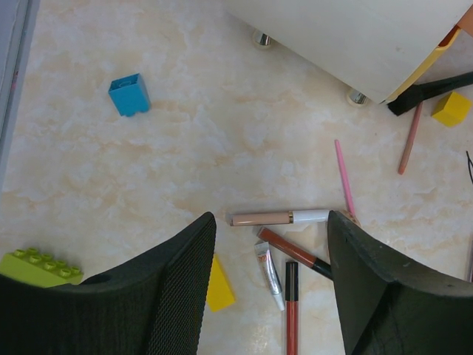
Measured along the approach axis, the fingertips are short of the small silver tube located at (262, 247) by 7.8 centimetres.
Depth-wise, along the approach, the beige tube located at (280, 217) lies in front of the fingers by 10.1 centimetres.
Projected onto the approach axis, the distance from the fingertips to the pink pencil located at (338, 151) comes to 17.1 centimetres.
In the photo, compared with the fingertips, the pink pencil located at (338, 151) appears higher.
